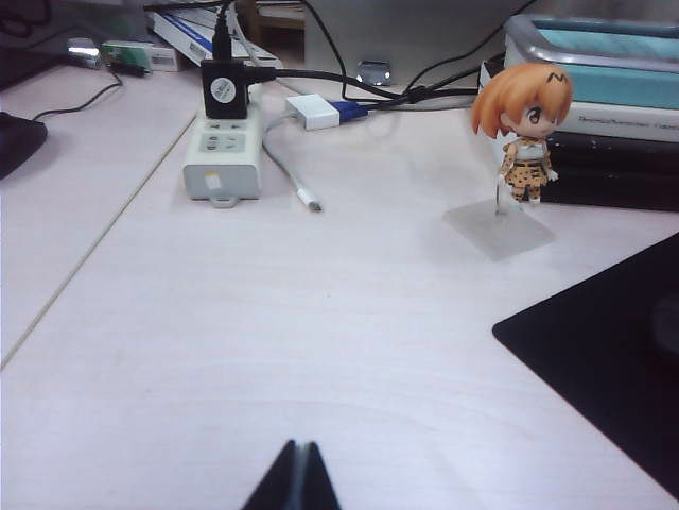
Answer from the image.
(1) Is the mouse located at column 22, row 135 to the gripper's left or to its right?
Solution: Left.
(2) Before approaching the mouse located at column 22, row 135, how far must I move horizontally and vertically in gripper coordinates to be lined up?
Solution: Left 27.6cm, then down 3.2cm.
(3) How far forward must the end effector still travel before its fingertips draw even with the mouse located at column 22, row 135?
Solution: 34.9cm.
